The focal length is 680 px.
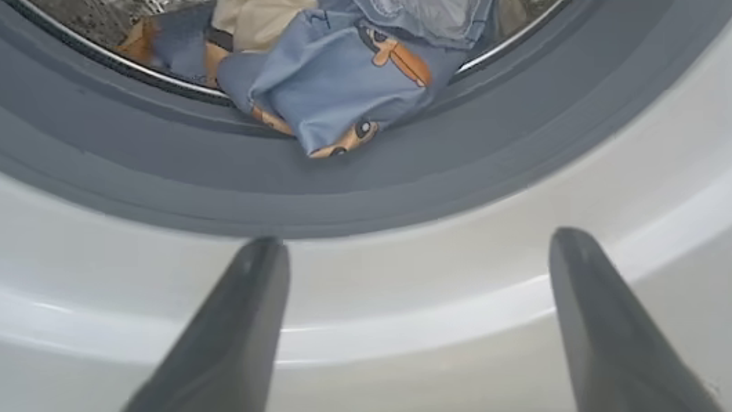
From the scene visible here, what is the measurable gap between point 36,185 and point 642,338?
0.853 feet

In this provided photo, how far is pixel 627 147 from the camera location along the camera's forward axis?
11.33 inches

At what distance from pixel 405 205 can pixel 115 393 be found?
0.18 meters

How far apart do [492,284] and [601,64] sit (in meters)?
0.13

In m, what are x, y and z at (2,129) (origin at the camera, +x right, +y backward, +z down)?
(-0.132, -0.260, -0.028)

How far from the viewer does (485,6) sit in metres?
0.35

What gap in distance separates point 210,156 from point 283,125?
0.04 m

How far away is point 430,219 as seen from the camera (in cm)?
31.4

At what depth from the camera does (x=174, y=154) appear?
0.30 meters

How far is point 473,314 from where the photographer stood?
1.165 feet

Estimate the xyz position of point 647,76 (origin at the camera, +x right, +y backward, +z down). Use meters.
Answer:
(0.113, -0.258, -0.051)

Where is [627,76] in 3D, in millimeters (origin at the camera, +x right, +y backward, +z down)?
(105, -259, -51)

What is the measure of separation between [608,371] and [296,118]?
0.25 m

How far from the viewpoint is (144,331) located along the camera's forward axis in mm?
343

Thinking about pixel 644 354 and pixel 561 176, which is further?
pixel 561 176

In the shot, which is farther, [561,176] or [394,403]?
[394,403]

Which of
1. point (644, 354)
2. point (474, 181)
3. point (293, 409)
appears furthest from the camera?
point (293, 409)

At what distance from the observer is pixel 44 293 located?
0.32 meters

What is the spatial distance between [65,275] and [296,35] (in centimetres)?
14.9

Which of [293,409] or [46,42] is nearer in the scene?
[46,42]

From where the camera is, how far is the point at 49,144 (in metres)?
0.27

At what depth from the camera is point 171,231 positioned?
30.8cm

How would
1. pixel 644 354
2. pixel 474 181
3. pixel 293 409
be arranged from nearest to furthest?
pixel 644 354, pixel 474 181, pixel 293 409
